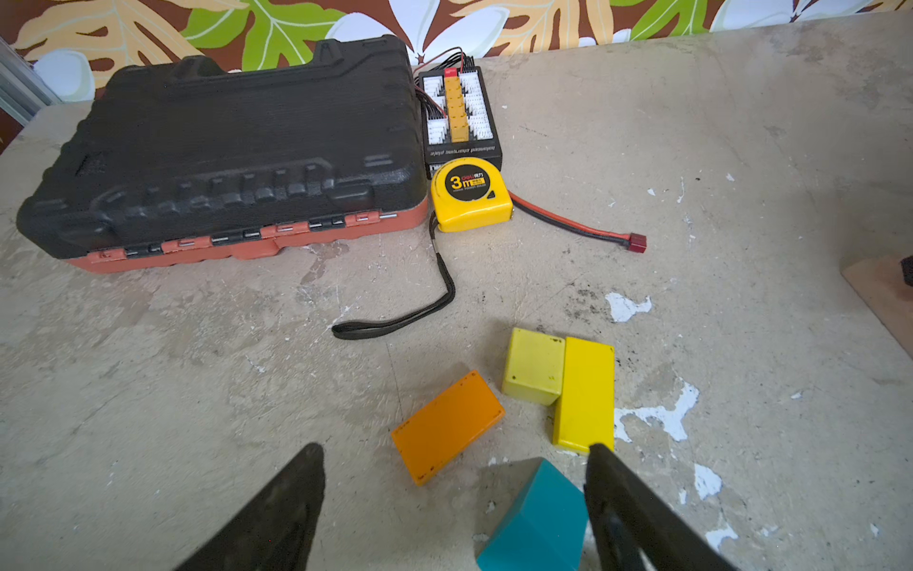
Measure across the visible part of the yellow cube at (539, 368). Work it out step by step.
Actual size ~ 3.0 cm
Opposite edges: (506, 361), (563, 373)
Size in the image = sqrt((563 - 506)**2 + (373 - 361)**2) = 58 px
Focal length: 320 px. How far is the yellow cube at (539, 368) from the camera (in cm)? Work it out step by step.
Distance from the camera = focal length * actual size / size in the image = 320 * 3.0 / 58 = 16.6 cm
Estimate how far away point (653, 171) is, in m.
0.281
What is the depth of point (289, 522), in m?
0.076
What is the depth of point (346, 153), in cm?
21.8
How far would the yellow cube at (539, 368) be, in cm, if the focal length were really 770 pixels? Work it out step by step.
Distance from the camera = focal length * actual size / size in the image = 770 * 3.0 / 58 = 39.8 cm
